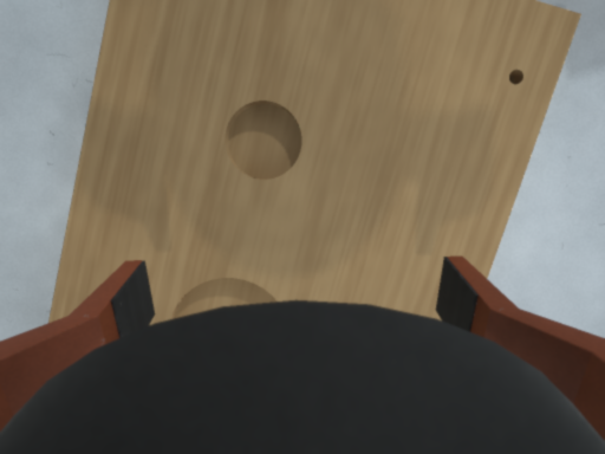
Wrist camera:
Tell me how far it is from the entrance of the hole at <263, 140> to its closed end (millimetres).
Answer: 6
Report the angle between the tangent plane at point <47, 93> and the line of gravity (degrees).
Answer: 90
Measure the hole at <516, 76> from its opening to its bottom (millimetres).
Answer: 6
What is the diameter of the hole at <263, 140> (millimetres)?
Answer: 28
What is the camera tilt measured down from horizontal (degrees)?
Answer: 82
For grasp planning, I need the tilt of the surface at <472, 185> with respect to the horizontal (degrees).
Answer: 0
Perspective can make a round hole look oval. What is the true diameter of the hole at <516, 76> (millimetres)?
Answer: 5
